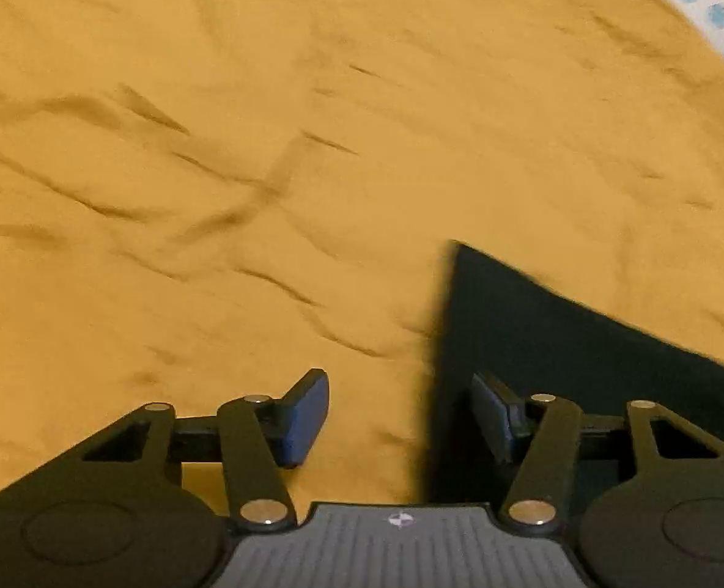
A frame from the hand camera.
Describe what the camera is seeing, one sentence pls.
A dark two-fingered gripper is open above a wrinkled mustard-yellow cloth, with a flat black item at the lower right and a bit of white and blue patterned material in the top right corner.

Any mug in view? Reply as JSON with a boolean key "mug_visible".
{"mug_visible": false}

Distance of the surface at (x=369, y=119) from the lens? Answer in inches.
Approx. 12.8 in.

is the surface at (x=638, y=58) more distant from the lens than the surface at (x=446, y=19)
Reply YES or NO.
YES.

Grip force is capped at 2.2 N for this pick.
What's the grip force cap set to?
2.2 N

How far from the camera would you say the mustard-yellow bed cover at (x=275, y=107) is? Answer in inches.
Approx. 11.6 in.

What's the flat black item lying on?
the yellow cloth

